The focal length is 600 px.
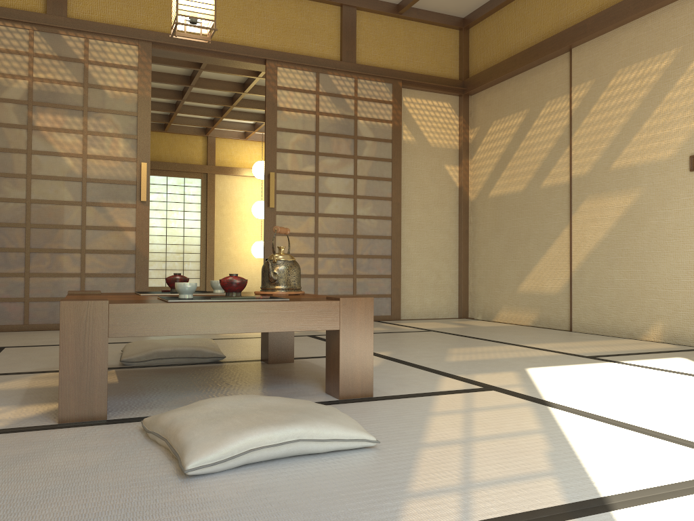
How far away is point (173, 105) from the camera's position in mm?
9276

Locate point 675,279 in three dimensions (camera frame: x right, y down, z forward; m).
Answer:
(2.13, 0.12, 3.90)

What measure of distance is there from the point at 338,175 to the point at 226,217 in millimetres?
6030

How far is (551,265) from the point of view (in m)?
4.97

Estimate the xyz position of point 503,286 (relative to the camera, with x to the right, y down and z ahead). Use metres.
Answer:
(1.44, 0.24, 5.53)

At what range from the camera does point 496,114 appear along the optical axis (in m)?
5.66

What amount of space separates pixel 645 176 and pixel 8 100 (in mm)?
4547

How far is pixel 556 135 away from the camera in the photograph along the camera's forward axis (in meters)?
4.94

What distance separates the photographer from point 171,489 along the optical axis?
1.20 m

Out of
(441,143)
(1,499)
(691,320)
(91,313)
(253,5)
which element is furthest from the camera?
(441,143)

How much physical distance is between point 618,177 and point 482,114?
6.08 ft

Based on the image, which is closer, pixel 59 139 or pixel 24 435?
pixel 24 435

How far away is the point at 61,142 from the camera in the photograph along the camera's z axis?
450 cm

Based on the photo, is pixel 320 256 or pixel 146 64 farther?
pixel 320 256

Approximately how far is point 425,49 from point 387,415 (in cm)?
484

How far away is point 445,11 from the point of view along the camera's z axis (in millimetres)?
5855

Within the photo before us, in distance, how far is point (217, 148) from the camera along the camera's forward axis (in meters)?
11.0

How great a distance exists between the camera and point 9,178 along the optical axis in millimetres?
4361

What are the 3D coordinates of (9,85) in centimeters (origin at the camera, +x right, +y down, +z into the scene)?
(-246, -127, 437)

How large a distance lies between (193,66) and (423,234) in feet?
11.9

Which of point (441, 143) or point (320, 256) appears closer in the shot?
point (320, 256)

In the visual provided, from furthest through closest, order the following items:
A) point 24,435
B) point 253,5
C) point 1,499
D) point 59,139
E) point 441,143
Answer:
point 441,143 → point 253,5 → point 59,139 → point 24,435 → point 1,499

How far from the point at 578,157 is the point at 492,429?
3536 mm
